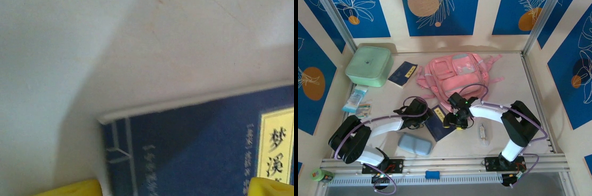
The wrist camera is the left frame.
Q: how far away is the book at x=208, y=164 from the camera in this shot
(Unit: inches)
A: 4.3 in
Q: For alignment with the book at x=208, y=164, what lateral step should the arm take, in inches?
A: Right 0.7 in
